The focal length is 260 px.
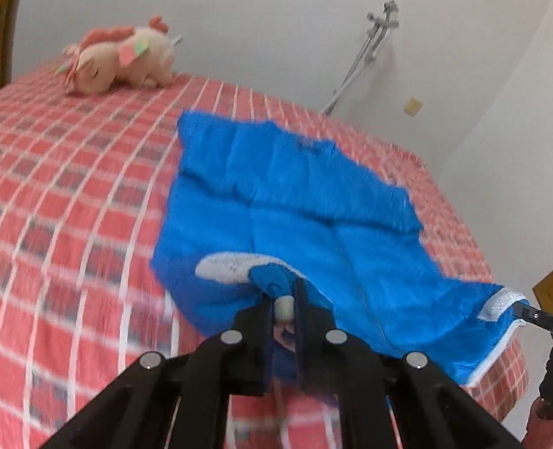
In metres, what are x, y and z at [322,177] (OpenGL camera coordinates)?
(0.076, 0.078, -0.423)

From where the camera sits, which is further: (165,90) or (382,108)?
(382,108)

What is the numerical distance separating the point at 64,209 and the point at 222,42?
1042mm

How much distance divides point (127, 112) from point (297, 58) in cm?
87.3

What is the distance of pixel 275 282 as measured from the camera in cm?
11.3

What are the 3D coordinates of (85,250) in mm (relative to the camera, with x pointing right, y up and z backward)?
(-199, -26, -218)

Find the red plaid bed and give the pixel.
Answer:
(47,221)

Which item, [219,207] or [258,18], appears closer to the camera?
[219,207]

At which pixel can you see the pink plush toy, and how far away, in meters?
(119,57), 0.400 meters

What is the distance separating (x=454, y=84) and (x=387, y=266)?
1389mm

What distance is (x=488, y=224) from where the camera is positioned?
3.771 feet

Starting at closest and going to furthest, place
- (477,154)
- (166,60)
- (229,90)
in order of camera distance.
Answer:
(166,60), (229,90), (477,154)

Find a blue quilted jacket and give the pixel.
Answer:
(323,243)

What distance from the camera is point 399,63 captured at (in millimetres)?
1013

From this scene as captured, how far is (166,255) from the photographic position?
0.236 metres

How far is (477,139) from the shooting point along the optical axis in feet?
4.081

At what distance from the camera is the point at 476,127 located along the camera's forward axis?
1241mm

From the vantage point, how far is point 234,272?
127mm

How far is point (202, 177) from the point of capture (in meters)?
0.326

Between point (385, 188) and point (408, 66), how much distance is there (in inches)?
39.13
